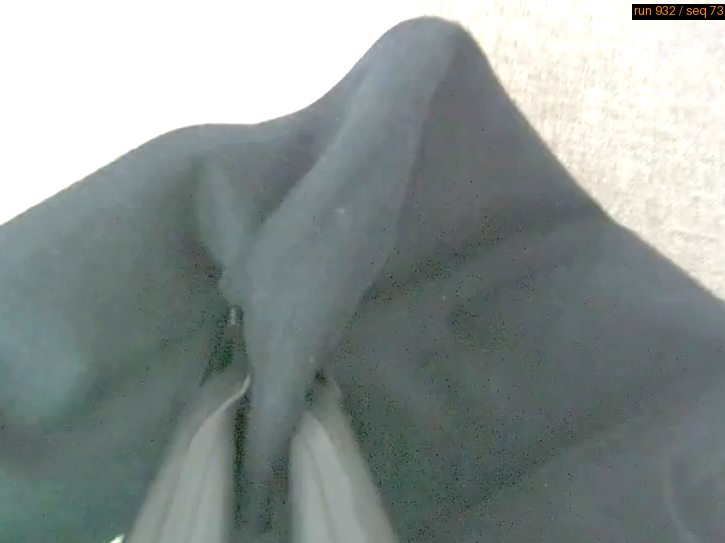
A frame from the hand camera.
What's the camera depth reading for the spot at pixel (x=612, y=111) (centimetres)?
Approximately 17.0 centimetres

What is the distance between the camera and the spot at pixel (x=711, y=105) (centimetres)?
Approximately 17.5 centimetres

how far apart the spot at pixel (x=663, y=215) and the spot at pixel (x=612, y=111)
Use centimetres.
Approximately 3.6 centimetres

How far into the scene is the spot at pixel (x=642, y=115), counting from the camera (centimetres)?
Approximately 17.1 centimetres

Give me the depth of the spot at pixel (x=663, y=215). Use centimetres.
Approximately 16.5 centimetres

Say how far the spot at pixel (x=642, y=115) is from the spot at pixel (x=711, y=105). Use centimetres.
Approximately 2.5 centimetres

